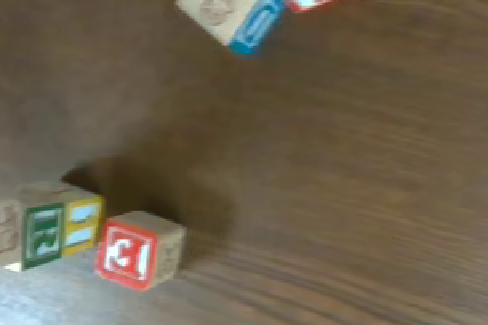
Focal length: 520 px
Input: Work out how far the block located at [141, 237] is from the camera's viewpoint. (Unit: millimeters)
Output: 250
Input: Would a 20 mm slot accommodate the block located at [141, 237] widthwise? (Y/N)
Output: N.
